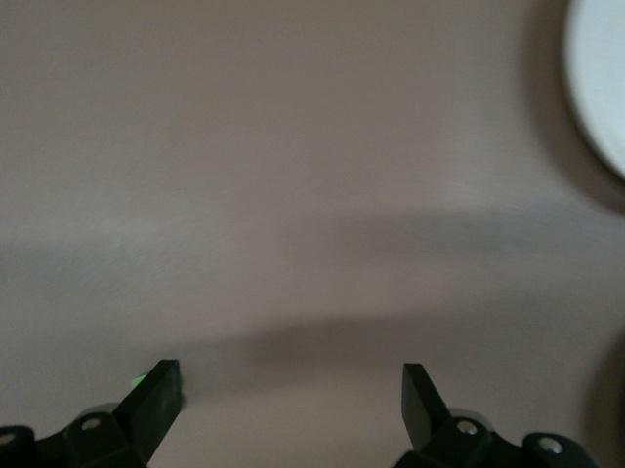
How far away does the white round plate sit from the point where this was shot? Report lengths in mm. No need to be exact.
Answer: 242 millimetres
